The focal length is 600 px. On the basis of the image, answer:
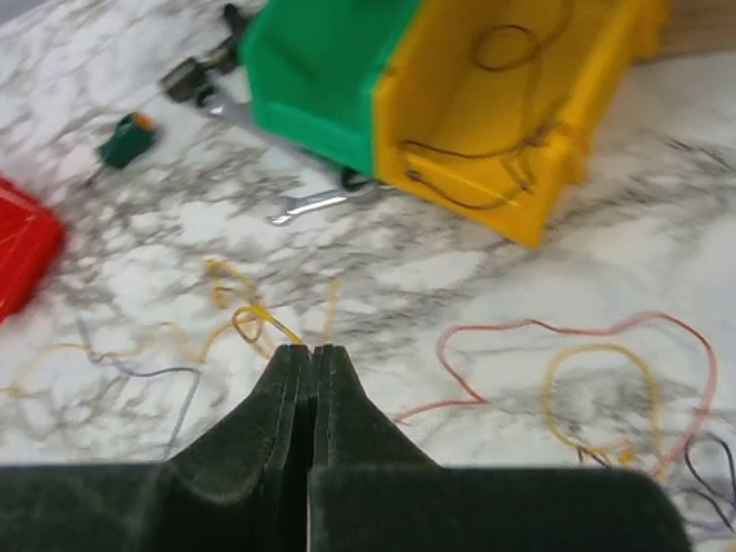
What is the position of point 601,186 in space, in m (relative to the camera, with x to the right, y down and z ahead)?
(0.146, -0.056, 0.384)

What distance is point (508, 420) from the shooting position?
1.189 ft

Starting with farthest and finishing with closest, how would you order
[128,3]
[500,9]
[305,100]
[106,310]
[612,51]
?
1. [128,3]
2. [106,310]
3. [305,100]
4. [500,9]
5. [612,51]

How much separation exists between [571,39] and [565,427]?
251mm

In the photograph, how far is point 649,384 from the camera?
33.8 centimetres

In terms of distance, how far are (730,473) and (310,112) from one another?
1.201 feet

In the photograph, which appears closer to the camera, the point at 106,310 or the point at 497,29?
the point at 497,29

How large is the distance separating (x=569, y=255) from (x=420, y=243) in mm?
99

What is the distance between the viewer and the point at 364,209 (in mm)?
451

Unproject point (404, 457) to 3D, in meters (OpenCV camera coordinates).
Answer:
(0.005, 0.024, 0.078)

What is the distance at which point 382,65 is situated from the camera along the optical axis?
0.373 m

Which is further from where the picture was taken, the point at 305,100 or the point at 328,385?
the point at 305,100

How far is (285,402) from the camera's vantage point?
101 millimetres

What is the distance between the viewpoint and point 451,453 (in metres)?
0.370

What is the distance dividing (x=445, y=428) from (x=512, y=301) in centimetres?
9.0

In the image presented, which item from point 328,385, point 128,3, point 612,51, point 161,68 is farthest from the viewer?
point 128,3

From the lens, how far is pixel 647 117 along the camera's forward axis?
38.6 centimetres

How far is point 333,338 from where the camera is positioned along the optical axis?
1.405ft

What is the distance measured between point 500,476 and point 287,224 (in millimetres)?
452

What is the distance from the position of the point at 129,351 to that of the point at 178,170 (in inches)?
6.70

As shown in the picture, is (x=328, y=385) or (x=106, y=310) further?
(x=106, y=310)

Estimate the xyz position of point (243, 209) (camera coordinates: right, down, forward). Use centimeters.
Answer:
(-10.5, -5.6, 50.2)

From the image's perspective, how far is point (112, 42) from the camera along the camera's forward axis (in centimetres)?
66.1
